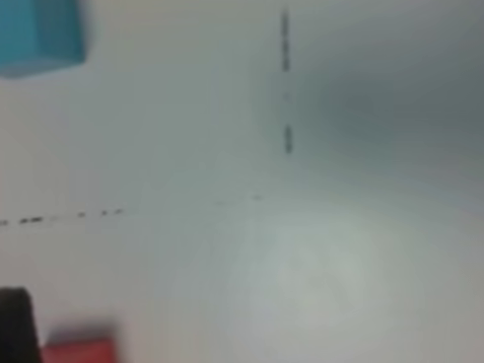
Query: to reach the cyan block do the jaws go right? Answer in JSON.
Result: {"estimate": false}
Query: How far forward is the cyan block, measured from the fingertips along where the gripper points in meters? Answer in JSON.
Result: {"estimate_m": 0.196}
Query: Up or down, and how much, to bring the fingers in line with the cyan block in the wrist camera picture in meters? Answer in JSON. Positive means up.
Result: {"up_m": 0.022}
